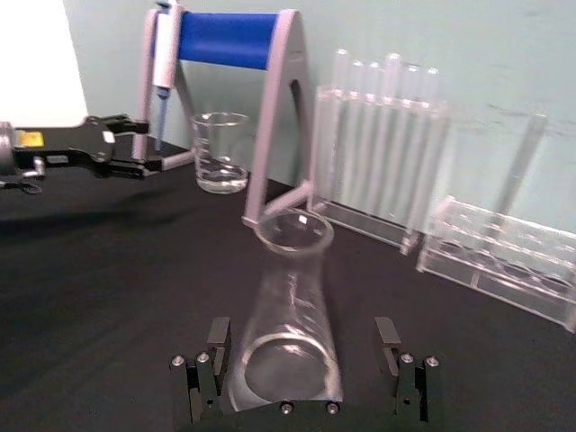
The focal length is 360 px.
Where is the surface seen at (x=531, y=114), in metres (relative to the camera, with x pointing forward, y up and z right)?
(0.383, 0.111, 0.268)

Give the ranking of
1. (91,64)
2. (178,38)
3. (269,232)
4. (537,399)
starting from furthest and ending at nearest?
1. (91,64)
2. (178,38)
3. (537,399)
4. (269,232)

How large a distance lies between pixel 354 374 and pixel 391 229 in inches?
10.04

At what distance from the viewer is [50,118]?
1.000m

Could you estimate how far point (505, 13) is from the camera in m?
0.366

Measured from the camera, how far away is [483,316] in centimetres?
36.2

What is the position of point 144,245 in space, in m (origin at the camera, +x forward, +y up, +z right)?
(0.456, -0.037, -0.183)

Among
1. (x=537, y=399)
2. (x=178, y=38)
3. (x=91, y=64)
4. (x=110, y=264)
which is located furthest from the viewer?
(x=91, y=64)

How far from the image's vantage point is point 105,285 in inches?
15.11

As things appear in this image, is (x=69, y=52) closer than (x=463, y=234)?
No

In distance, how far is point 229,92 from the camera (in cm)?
67.0

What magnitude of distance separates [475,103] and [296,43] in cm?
22.8

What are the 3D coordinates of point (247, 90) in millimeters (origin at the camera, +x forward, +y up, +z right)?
(641, 228, -71)

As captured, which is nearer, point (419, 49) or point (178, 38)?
point (419, 49)

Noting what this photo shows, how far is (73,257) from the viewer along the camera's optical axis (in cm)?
42.6

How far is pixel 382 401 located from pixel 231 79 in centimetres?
57.7

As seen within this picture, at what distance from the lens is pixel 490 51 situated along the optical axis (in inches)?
15.21

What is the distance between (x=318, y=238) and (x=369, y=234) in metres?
0.287

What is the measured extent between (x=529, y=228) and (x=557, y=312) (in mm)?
102

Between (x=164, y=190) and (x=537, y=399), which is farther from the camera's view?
(x=164, y=190)

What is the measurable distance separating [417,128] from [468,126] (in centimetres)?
6.0

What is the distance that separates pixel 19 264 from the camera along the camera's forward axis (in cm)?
41.2

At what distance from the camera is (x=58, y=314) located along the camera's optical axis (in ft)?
1.121
